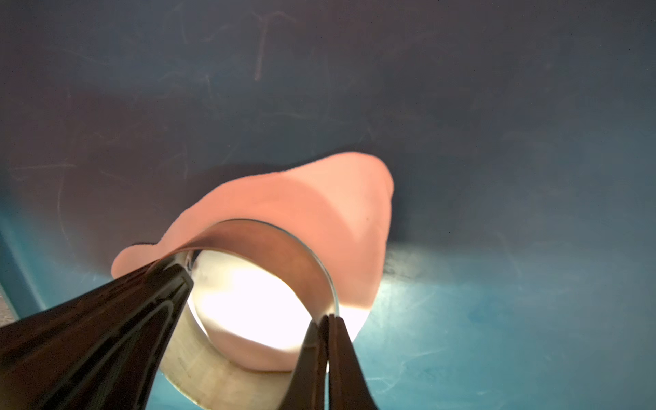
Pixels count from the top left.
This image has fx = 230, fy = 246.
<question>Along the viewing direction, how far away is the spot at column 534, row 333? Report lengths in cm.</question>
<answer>10.6 cm</answer>
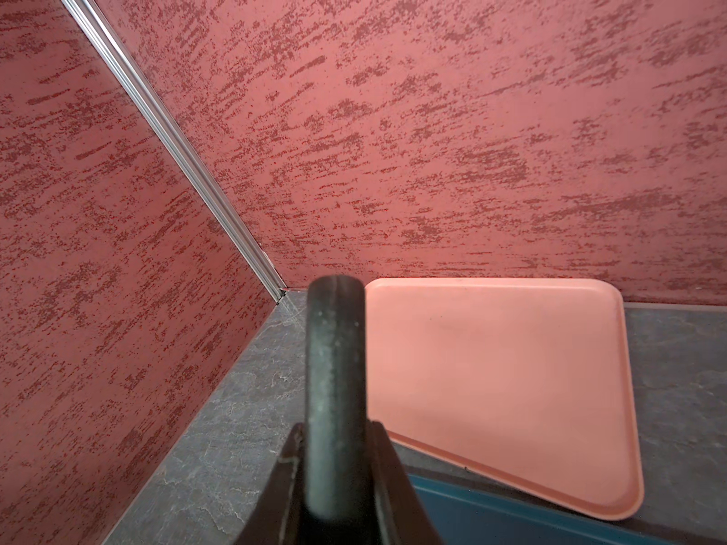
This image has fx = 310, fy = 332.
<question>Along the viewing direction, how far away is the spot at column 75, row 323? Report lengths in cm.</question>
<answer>46.1 cm</answer>
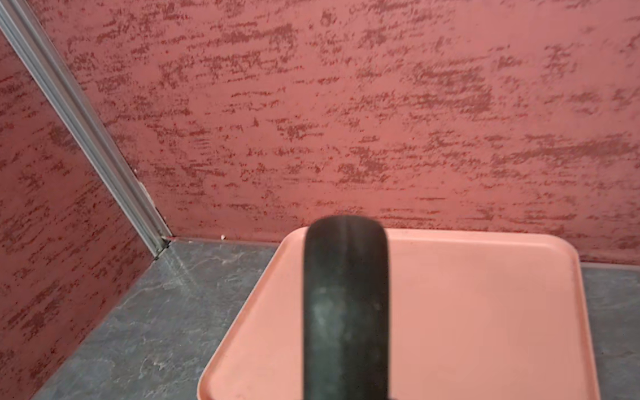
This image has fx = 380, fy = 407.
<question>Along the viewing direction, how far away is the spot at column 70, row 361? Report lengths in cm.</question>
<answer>52.9 cm</answer>
